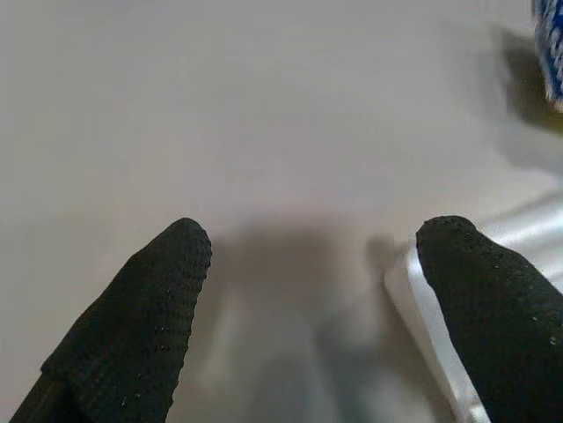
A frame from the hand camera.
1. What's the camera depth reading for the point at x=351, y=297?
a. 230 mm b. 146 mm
b.
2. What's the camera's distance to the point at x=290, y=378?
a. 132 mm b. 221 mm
a.
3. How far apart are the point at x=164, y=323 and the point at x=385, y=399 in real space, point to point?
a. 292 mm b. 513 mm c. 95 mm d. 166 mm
c.
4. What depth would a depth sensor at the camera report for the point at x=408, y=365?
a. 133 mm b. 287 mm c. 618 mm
a.
